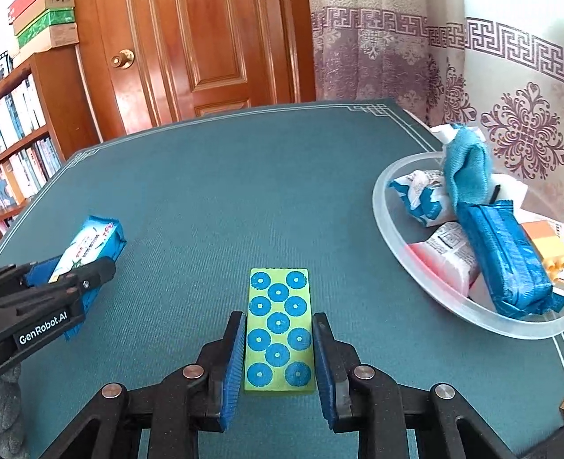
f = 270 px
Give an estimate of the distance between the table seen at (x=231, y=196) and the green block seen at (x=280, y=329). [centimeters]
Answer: 20.3 centimeters.
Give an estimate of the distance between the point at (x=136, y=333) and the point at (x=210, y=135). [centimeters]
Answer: 35.8 centimeters.
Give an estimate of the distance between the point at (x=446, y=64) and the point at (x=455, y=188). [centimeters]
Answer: 41.3 centimeters.
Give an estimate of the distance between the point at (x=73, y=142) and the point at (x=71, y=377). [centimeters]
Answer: 89.6 centimeters.
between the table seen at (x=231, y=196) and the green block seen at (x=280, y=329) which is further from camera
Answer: The table.
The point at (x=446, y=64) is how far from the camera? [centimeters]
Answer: 39.0 centimeters.
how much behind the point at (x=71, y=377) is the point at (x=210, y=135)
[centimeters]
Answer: 29.8 centimeters.
